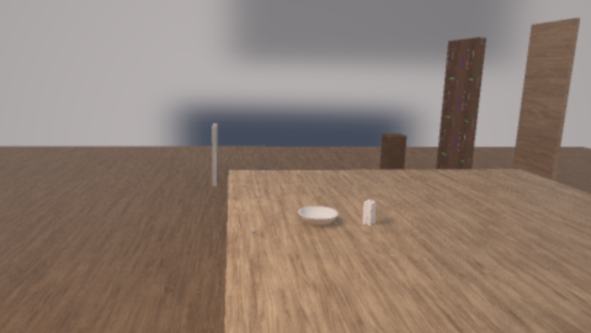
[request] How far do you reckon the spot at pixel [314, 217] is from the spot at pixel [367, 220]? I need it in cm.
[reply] 12.4 centimetres.
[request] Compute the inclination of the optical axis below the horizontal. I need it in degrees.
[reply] 12°.
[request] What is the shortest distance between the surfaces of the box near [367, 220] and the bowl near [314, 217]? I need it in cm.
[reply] 5.7 centimetres.
